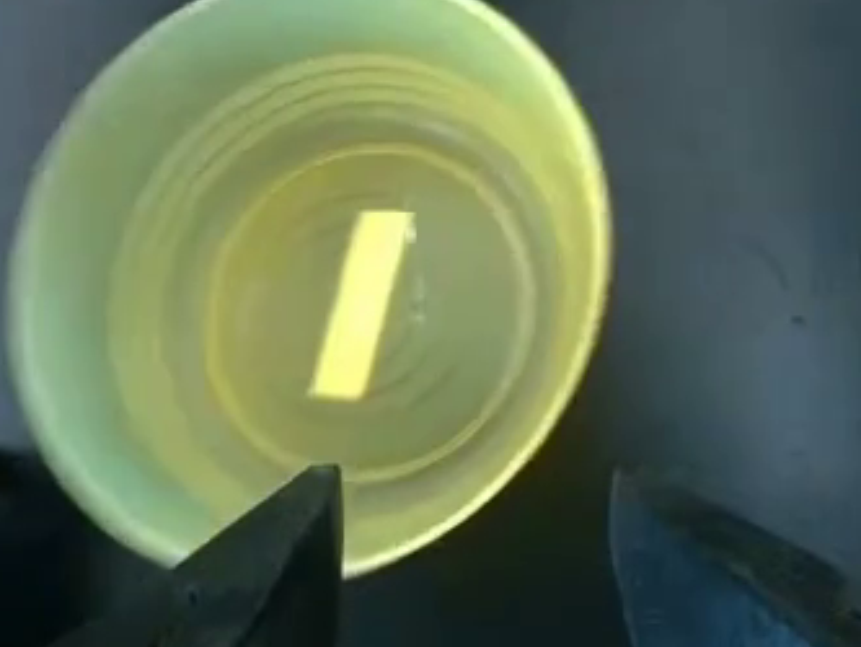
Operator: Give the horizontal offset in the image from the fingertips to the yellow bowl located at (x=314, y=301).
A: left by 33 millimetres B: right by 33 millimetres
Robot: A
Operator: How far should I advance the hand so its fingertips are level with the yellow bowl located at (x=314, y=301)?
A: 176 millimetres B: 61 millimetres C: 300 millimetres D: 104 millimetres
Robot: D
